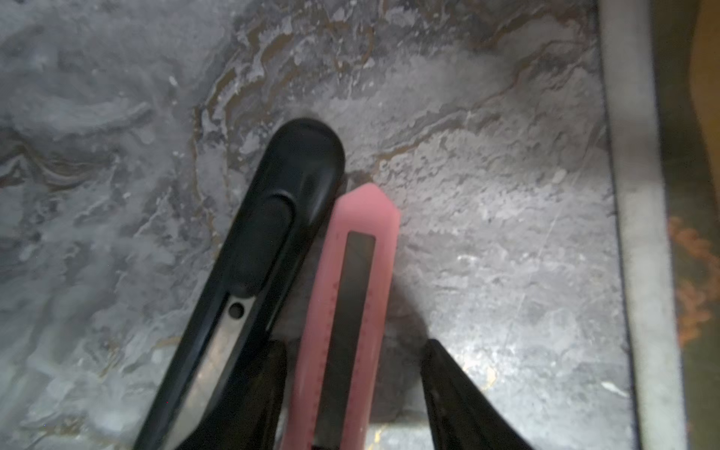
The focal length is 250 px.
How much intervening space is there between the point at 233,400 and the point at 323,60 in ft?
0.336

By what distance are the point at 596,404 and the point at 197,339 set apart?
14.2cm

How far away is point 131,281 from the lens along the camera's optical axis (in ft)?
0.304

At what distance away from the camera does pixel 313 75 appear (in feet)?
0.298

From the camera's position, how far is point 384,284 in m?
0.085

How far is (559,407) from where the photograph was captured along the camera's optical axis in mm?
91

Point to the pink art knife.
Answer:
(351,281)

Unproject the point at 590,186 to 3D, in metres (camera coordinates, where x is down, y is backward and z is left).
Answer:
(-0.009, -0.090, -0.084)

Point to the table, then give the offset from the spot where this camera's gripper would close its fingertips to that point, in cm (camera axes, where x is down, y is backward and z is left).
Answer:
(487,195), offset (-5.7, 0.4, -4.8)

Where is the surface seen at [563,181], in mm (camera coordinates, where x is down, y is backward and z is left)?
(-11, -90, -75)

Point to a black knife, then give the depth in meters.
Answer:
[272, 219], 0.082 meters

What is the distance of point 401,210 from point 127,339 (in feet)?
0.362

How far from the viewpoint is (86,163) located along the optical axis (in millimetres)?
92

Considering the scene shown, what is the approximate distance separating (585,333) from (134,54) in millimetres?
189

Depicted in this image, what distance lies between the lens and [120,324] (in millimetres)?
93

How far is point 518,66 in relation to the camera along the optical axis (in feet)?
0.294

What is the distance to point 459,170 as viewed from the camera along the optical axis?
91mm
